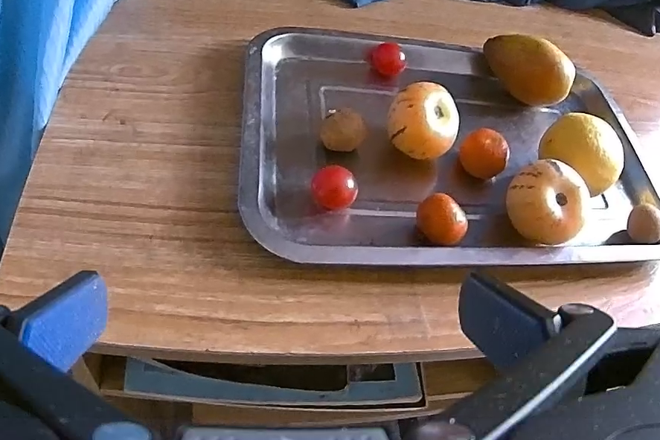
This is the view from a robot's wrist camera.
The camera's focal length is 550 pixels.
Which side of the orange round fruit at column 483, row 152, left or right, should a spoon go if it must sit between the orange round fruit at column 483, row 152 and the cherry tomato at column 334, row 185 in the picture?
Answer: left
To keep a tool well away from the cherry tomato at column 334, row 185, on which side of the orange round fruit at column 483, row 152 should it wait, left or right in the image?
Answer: right
